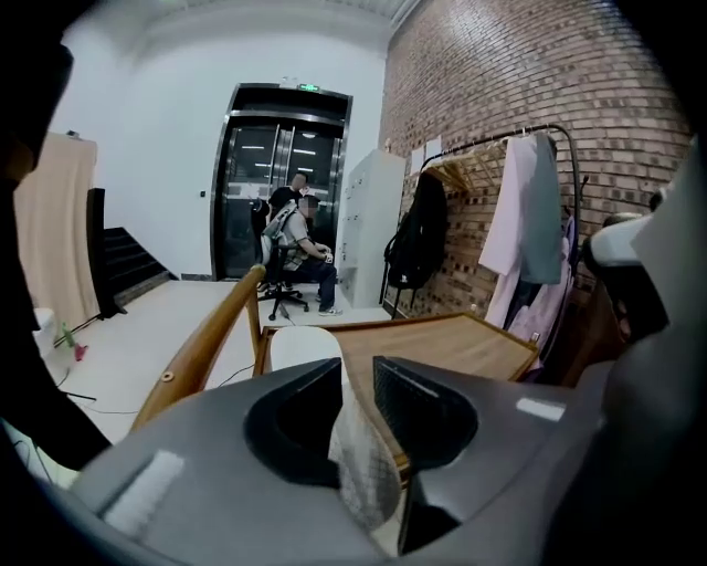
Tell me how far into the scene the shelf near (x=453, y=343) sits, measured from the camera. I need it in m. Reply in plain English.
Somewhere near 0.36 meters.

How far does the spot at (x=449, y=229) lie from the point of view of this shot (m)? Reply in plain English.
It's roughly 1.19 meters from the lens.

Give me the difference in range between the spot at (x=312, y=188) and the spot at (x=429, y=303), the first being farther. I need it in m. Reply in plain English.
1.05 meters farther.

